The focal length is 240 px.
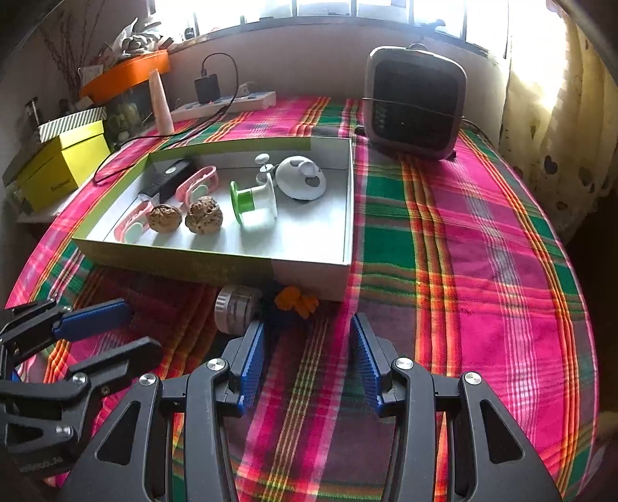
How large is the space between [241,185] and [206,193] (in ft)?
0.113

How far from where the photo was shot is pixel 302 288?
12.5 cm

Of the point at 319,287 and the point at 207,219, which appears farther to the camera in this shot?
the point at 207,219

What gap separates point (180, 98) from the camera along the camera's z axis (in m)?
0.502

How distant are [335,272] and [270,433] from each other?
86mm

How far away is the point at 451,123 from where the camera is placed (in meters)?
0.192

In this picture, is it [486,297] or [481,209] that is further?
[481,209]

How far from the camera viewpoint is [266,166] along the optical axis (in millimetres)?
194

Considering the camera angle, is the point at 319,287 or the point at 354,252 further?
the point at 354,252

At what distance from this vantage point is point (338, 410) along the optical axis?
0.098 m

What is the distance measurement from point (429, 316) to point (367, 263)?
0.052 m

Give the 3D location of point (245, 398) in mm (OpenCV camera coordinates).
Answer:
(-21, 47, 69)

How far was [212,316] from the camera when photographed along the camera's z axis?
13.2 cm

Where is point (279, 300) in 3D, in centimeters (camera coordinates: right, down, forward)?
(-1.4, 2.1, 12.0)

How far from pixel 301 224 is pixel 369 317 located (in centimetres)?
8.4

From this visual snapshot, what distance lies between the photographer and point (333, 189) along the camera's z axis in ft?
0.653

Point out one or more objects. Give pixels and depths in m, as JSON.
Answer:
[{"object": "box", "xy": [309, 276], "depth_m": 0.116}]

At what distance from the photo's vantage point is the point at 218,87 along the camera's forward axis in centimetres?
40.4
